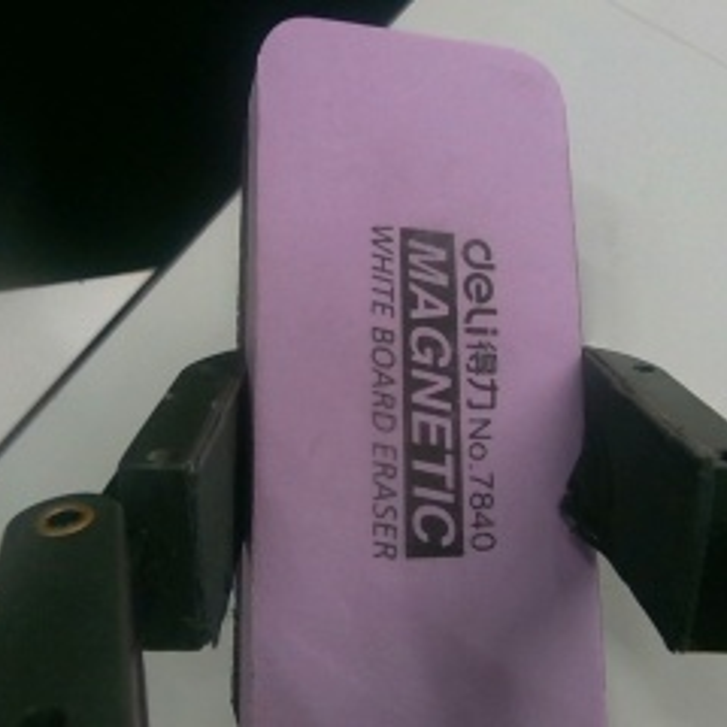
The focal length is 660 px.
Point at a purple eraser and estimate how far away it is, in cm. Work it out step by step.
Location: (422, 577)
Edge pixels: (252, 374), (577, 374)
Apparent size = 577 − 252 = 325 px
Actual size ≈ 4.4 cm
Distance = focal length × actual size / apparent size = 660 × 4.4 / 325 = 8.9 cm
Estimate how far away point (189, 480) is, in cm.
6.5
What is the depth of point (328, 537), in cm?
8.2
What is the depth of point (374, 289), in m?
0.09
